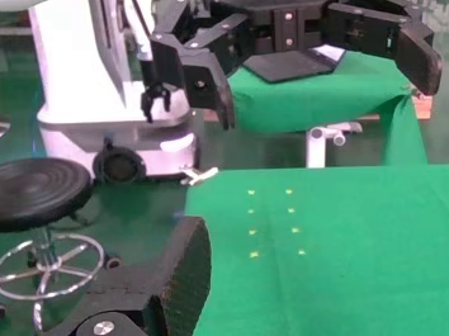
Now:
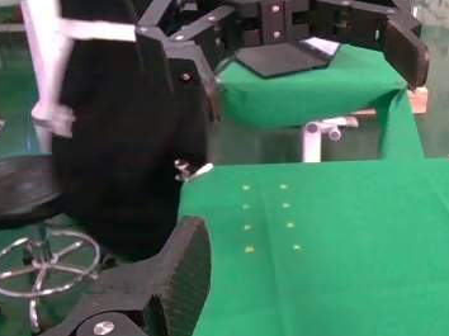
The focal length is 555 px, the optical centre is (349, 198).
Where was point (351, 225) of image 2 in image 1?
[357, 230]
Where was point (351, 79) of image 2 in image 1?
[357, 85]
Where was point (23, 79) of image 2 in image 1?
[29, 82]
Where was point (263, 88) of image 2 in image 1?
[269, 93]
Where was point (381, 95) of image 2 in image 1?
[385, 101]
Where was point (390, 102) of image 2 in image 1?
[394, 107]
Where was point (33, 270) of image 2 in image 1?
[37, 273]
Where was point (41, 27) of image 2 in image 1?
[47, 31]
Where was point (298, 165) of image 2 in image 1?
[303, 170]
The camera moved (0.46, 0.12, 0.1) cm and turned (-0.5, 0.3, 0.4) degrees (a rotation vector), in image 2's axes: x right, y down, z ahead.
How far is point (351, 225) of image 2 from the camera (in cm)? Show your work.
Same point in image 1: (357, 230)
Lens distortion: small
Corrected for the turn = (357, 230) rotated by (0.5, -0.3, -0.4) degrees = (354, 225)
Disparity in x = 354 - 351 = 3 px, too small to triangulate
Depth by eye ~ 90.5 cm
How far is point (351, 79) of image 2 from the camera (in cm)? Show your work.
Same point in image 1: (357, 85)
Lens distortion: small
Corrected for the turn = (357, 85) rotated by (0.5, -0.3, -0.4) degrees = (353, 80)
Disparity in x = 353 - 351 = 2 px, too small to triangulate
Depth by eye ~ 147.4 cm
